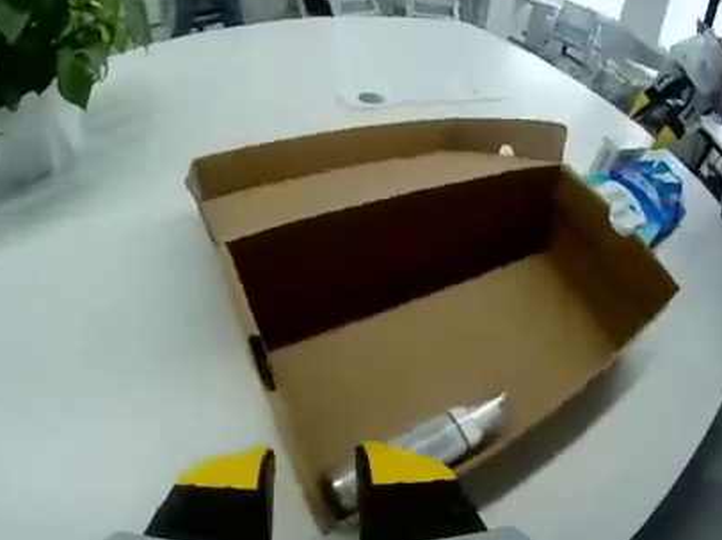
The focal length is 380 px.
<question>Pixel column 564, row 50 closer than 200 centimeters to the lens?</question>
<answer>No.</answer>
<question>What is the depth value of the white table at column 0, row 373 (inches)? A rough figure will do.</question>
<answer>I'd estimate 8 inches.</answer>
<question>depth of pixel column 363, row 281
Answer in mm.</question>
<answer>I'd say 268 millimeters.</answer>
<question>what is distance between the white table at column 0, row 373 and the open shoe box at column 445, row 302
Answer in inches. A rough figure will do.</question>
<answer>The distance is about 15 inches.</answer>
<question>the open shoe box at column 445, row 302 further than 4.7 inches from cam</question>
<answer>Yes.</answer>
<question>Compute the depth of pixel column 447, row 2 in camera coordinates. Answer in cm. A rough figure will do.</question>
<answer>250 centimeters.</answer>
